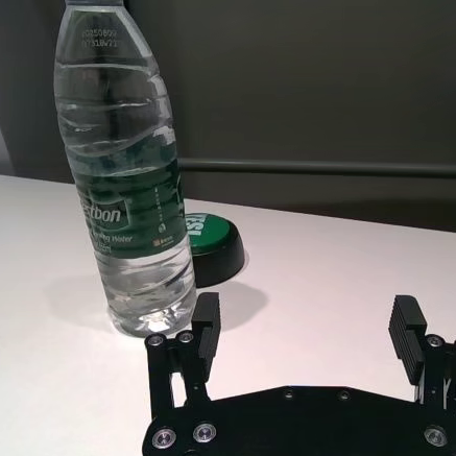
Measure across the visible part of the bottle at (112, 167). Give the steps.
Real size ≈ 5.8 cm
Edge pixels: (72, 174), (177, 157)
Size in pixels = √((177 - 72)² + (174 - 157)²) = 106 px
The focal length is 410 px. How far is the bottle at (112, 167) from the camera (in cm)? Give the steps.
Distance from the camera = focal length · real size / size in pixels = 410 · 5.8 / 106 = 22.4 cm
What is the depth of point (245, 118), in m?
0.87
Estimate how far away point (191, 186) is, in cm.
97.4
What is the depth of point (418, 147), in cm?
84.1
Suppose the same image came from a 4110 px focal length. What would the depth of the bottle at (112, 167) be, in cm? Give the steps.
Distance from the camera = focal length · real size / size in pixels = 4110 · 5.8 / 106 = 224.9 cm
